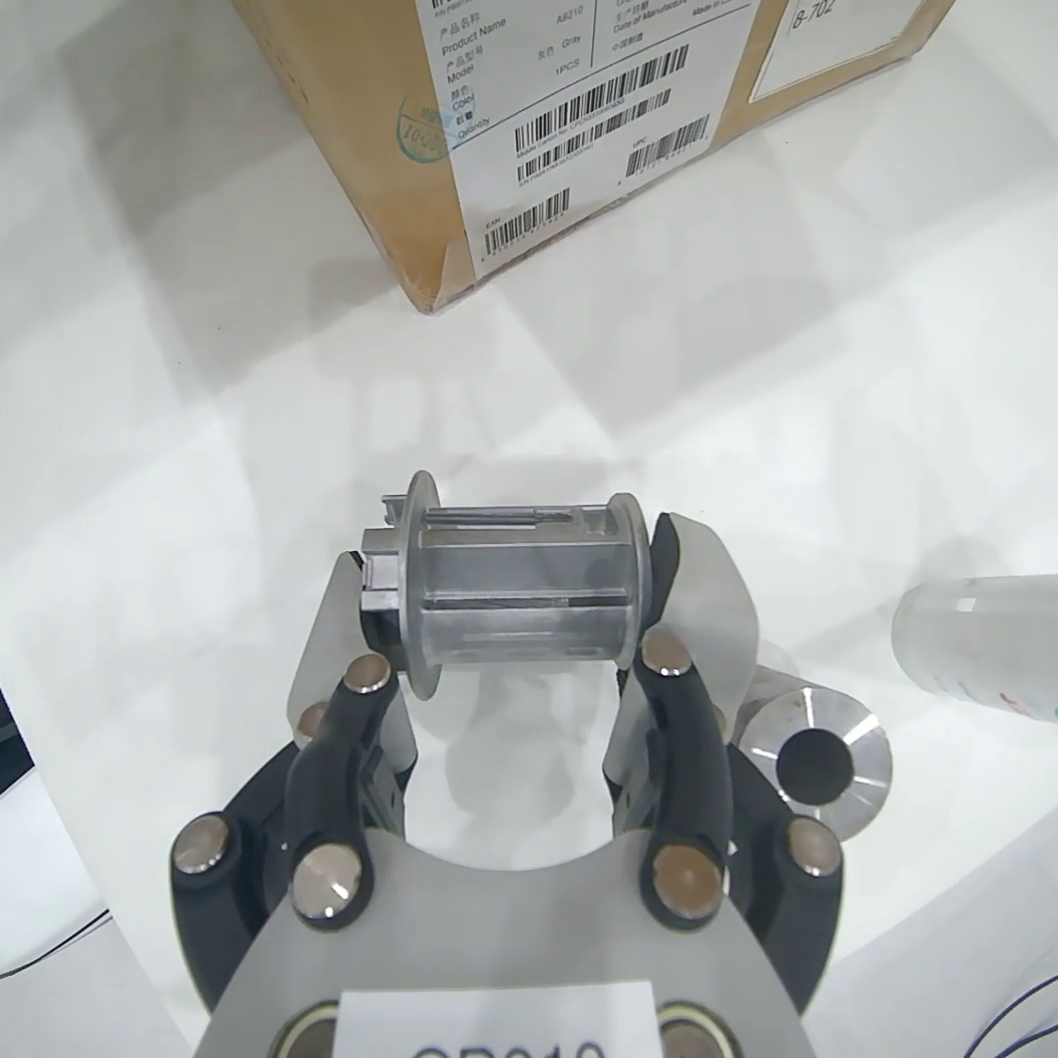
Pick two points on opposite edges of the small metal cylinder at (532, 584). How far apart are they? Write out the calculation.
True span ≈ 6.0 cm
Opposite edges: (363, 584), (648, 584)
Span in the image = 648 - 363 = 285 px
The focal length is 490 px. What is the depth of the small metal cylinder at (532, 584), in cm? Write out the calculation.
Depth = focal length · true span / span in the image = 490 · 6.0 / 285 = 10.3 cm
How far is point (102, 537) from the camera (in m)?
0.18
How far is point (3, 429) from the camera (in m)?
0.19
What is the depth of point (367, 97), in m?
0.10
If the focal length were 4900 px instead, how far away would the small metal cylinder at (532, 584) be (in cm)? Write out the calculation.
Depth = focal length · true span / span in the image = 4900 · 6.0 / 285 = 103.2 cm
